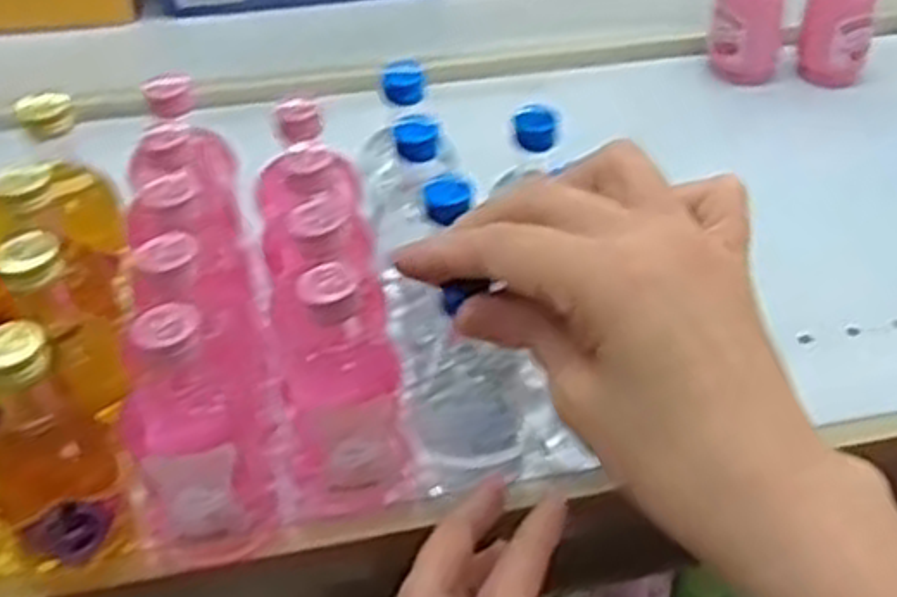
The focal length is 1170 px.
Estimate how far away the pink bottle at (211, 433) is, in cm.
38.7
